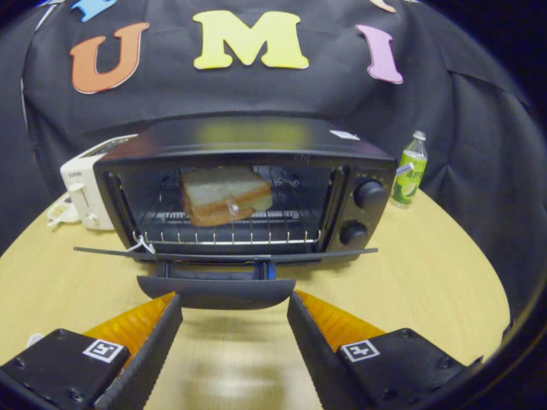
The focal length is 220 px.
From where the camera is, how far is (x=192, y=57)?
46.5cm

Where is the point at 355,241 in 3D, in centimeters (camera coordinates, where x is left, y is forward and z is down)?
(-10.5, 26.1, 5.2)

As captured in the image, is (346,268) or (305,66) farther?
(305,66)

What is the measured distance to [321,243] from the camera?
276 millimetres

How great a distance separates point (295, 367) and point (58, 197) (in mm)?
953

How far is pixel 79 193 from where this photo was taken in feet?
0.883

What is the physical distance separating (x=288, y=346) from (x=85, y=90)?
89.3cm

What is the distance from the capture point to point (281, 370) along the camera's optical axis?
161mm

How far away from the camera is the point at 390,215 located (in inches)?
16.68

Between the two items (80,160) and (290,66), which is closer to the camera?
(80,160)

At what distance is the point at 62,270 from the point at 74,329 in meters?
0.149

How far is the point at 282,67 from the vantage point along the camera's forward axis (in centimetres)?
53.3

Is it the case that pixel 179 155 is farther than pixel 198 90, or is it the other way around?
pixel 198 90

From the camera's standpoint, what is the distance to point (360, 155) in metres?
0.209

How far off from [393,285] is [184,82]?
0.728 m

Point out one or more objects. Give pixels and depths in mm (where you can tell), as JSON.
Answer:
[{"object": "table", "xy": [426, 283]}, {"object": "toaster oven", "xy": [244, 188]}, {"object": "bottle", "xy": [409, 169], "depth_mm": 362}, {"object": "door handle", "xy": [216, 291]}, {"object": "rack", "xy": [231, 229]}]

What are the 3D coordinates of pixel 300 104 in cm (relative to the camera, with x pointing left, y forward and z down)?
(-9.5, 59.3, -34.7)

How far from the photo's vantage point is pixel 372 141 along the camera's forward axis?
0.695 m
